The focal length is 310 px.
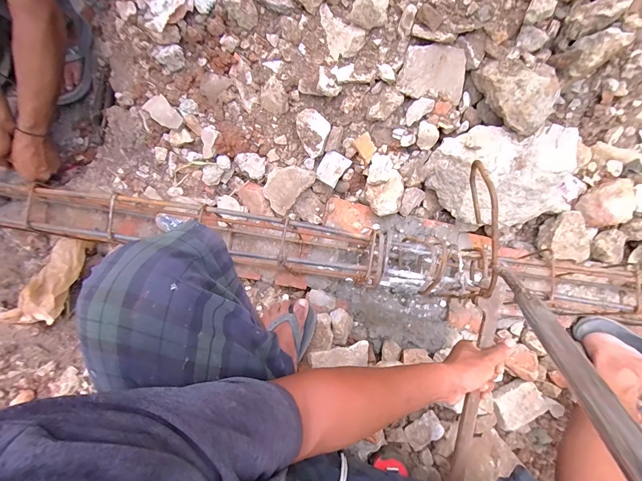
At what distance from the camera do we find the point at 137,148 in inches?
28.55

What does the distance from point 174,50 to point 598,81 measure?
879mm

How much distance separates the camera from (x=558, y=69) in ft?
1.94

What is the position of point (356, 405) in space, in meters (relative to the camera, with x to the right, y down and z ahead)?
(0.041, 0.192, 0.360)

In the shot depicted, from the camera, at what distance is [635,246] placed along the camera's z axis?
0.70 m

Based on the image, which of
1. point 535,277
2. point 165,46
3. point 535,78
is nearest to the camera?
point 535,78

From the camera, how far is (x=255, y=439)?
246mm

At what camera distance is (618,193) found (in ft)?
2.19

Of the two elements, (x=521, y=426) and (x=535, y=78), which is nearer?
(x=535, y=78)

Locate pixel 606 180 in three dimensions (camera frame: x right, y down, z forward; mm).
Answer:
(628, -132, 682)

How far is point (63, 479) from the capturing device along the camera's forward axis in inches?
5.72

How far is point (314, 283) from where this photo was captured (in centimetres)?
71.8

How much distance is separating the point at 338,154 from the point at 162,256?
50.9cm

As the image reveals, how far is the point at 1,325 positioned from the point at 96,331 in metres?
0.52

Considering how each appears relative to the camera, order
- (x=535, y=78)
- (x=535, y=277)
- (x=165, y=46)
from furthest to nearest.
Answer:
(x=535, y=277)
(x=165, y=46)
(x=535, y=78)

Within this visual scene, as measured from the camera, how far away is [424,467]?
0.59 metres

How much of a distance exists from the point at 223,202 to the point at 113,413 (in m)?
0.61

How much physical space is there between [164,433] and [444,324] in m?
0.63

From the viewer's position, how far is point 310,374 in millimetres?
367

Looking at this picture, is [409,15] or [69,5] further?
[69,5]

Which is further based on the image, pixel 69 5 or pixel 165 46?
pixel 69 5

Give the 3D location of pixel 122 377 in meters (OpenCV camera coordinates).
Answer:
(-0.168, 0.116, 0.263)

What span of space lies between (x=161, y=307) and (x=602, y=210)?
33.77 inches
